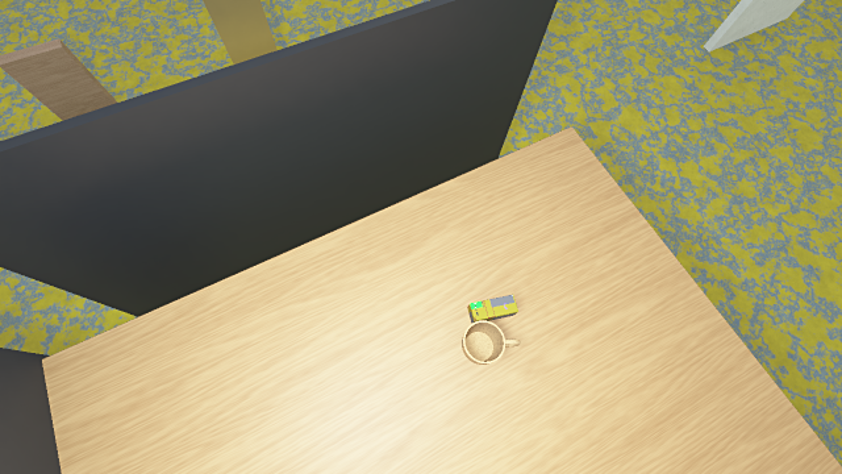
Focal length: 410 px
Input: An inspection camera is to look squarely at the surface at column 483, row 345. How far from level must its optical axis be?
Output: approximately 89 deg
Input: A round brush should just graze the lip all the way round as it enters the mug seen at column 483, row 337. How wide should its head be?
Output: approximately 7.1 centimeters
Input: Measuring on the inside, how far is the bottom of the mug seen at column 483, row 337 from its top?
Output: approximately 6.0 centimeters
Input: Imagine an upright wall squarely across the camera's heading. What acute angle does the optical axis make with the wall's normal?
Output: approximately 67 deg
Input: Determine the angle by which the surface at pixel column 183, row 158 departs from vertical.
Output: approximately 0 deg
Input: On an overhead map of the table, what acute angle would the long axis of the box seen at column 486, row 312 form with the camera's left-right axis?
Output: approximately 12 deg
